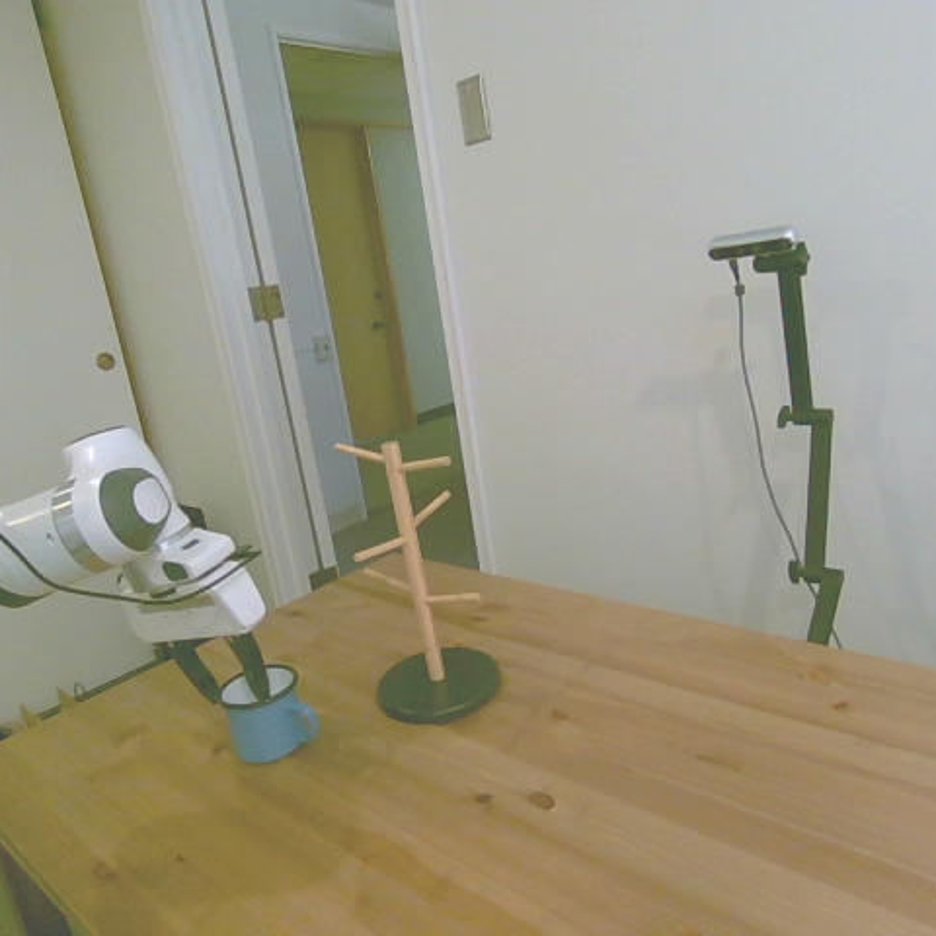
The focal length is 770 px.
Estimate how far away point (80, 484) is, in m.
0.731
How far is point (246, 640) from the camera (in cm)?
87.0
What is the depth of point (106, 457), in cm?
77.4
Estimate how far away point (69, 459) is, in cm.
79.6
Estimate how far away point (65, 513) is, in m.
0.716
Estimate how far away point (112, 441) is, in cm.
79.5
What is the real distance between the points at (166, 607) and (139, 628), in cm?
7.0
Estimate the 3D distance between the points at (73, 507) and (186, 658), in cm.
27.3
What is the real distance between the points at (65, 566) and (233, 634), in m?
0.193
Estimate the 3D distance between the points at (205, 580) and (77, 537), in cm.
13.8
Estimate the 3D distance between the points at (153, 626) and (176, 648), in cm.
3.7
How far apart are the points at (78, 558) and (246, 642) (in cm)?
21.3
